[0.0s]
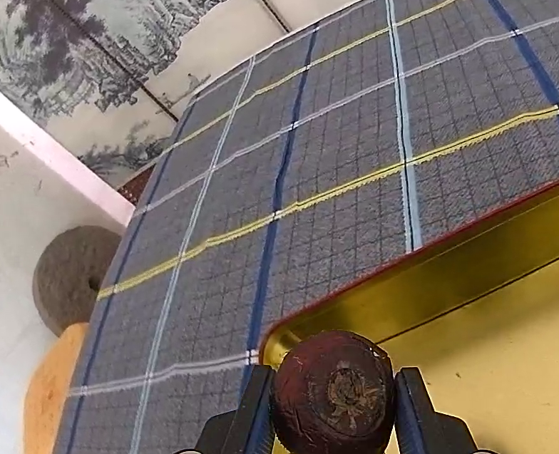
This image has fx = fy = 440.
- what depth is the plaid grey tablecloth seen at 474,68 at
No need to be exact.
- ~284 millimeters
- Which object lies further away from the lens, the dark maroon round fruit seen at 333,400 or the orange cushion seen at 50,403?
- The orange cushion
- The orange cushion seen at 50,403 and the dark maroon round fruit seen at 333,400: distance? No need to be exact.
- ~871 millimeters
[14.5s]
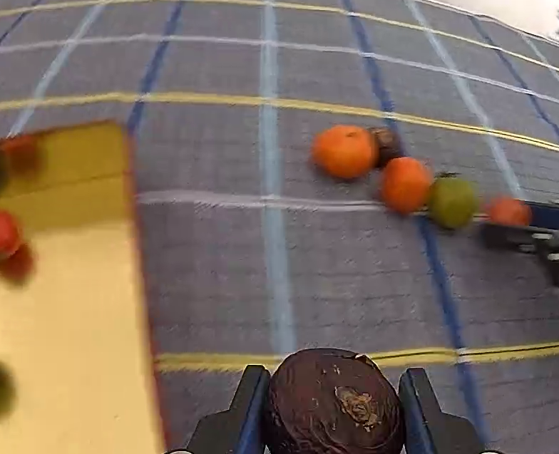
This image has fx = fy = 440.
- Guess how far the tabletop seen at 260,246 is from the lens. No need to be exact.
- ~266 millimeters
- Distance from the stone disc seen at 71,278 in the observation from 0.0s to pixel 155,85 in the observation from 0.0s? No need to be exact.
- ~740 millimeters
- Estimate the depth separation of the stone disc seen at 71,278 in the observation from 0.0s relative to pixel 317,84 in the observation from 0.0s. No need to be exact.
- ~1055 millimeters
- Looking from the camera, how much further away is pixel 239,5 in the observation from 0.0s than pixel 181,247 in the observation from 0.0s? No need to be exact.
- ~684 millimeters
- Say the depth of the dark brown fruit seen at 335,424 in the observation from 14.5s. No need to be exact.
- ~93 millimeters
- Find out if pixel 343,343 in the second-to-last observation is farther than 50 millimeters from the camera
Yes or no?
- Yes
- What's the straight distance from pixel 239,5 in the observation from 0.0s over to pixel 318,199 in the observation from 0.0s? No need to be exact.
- ~972 millimeters
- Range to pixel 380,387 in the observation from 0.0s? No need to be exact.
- ~99 millimeters
